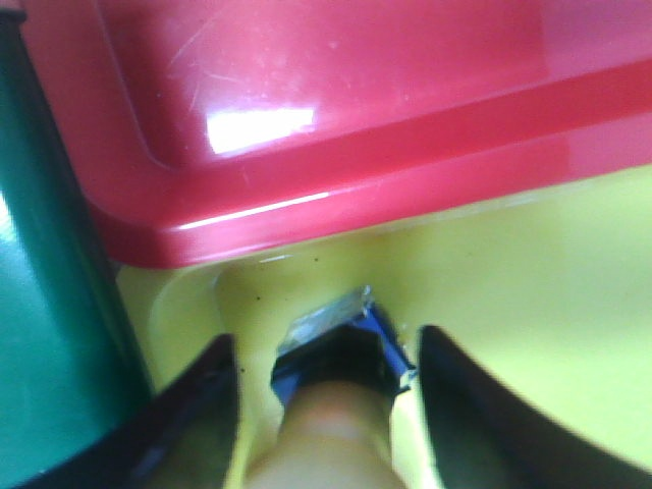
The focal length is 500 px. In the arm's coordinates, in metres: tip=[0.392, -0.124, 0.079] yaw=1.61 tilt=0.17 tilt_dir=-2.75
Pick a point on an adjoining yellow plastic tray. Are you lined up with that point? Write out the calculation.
Adjoining yellow plastic tray: at (535, 279)
Where the gripper would land: (343, 285)
Offset right in the picture ≈ 0.067 m
Offset up in the picture ≈ 0.001 m
Picture right, in the arm's axes = (cos(yaw), sin(yaw)) = (cos(1.61), sin(1.61)) = (-0.039, 0.999)
Picture up, in the arm's axes = (-sin(yaw), cos(yaw)) = (-0.999, -0.039)
Move = offset right * picture right + offset up * picture up = 0.067 * (-0.039, 0.999) + 0.001 * (-0.999, -0.039) = (-0.004, 0.067) m
Target = tip + move = (0.392, -0.124) + (-0.004, 0.067) = (0.388, -0.057) m
Distance to move = sqrt((-0.004)^2 + 0.067^2) = 0.067 m
Lined up (within 0.02 m)? 0.067 >= 0.02, so no
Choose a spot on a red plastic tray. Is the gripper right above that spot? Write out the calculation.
Red plastic tray: at (231, 127)
Where the gripper would land: (343, 285)
Offset right in the picture ≈ -0.035 m
Offset up in the picture ≈ 0.056 m
Picture right, in the arm's axes = (cos(yaw), sin(yaw)) = (cos(1.61), sin(1.61)) = (-0.039, 0.999)
Picture up, in the arm's axes = (-sin(yaw), cos(yaw)) = (-0.999, -0.039)
Move = offset right * picture right + offset up * picture up = -0.035 * (-0.039, 0.999) + 0.056 * (-0.999, -0.039) = (-0.055, -0.037) m
Target = tip + move = (0.392, -0.124) + (-0.055, -0.037) = (0.337, -0.161) m
Distance to move = sqrt((-0.055)^2 + (-0.037)^2) = 0.066 m
Lined up (within 0.02 m)? 0.066 >= 0.02, so no
